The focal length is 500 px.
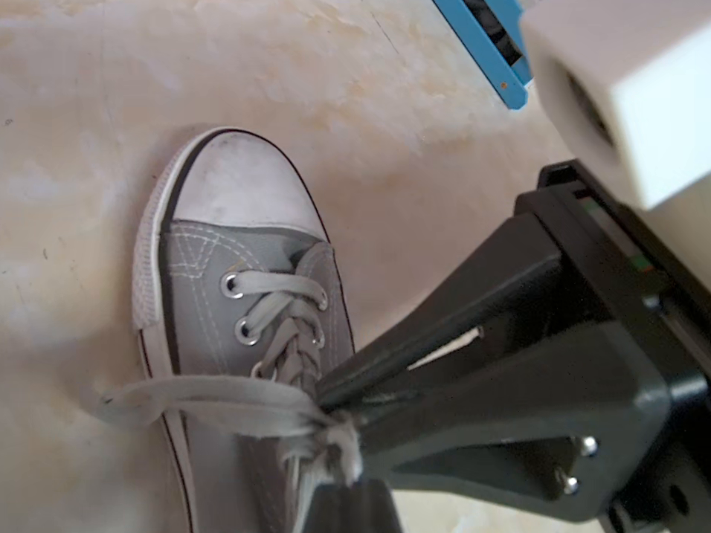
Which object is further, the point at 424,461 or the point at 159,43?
the point at 159,43

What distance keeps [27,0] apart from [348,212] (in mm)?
185

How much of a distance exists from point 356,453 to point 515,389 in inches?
1.70

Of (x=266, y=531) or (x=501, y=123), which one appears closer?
(x=266, y=531)

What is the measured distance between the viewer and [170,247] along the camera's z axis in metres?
0.181

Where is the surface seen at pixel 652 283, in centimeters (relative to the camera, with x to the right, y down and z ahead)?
(7.7, 0.4, 13.2)

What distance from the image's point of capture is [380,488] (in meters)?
0.093

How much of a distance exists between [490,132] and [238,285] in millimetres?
321

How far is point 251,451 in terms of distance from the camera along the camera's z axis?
0.155 meters

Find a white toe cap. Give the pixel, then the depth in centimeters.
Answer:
(243, 189), 19.8 centimeters

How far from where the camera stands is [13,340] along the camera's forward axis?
0.168 m

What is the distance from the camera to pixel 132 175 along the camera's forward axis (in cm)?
21.8

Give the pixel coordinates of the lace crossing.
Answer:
(317, 428)

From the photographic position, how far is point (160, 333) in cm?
17.4

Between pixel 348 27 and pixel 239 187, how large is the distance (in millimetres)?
231

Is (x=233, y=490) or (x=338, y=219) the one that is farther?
(x=338, y=219)

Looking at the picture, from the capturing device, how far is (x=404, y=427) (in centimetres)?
13.3

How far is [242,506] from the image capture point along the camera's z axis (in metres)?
0.150

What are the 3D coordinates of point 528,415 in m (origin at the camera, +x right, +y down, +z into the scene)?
(0.041, 0.033, 0.122)
